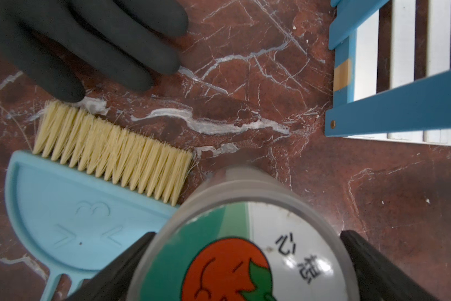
hmm, the brush... left of my hand or right?
Answer:
left
how far is the brush in front of gripper along the direction its pointing
No need to be exact.
Answer:
5 centimeters
Up or down relative to the camera picture to get the arm pointing at the brush?
Answer:
up
